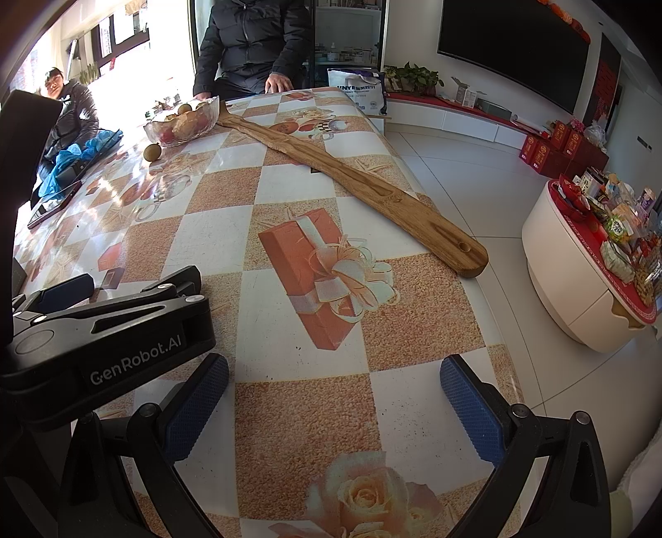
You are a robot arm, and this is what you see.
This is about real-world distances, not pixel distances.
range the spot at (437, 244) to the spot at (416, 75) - 204.2 cm.
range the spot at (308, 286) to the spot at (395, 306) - 4.9 cm.
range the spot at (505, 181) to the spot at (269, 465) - 187.8 cm.
